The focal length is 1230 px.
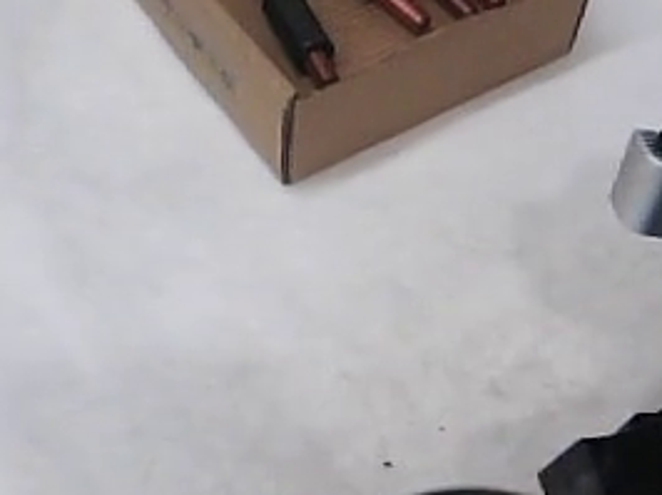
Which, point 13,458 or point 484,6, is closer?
point 13,458

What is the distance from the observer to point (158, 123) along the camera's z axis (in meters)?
0.48

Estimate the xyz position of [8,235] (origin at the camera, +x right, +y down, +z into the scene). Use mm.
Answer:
(-112, -4, 449)

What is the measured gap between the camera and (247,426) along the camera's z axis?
412mm

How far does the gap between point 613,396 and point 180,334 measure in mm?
153

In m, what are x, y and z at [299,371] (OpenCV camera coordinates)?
(-0.011, 0.043, 0.425)

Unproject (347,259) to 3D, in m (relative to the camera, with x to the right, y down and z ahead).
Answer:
(0.006, 0.005, 0.452)

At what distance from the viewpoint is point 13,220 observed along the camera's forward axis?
45.3 cm

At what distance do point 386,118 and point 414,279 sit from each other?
2.70 inches

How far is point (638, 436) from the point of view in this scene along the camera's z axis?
0.33 m

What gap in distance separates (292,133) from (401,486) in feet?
0.44

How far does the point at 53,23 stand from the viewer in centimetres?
50.6

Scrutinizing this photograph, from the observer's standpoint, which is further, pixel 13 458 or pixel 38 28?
pixel 38 28

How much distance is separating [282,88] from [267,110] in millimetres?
18

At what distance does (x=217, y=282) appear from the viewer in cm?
44.4

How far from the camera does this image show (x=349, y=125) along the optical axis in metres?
0.47

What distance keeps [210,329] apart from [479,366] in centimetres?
9.5

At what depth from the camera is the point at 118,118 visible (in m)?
0.48

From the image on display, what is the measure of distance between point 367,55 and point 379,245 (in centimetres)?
9.4

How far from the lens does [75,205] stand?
1.503 ft
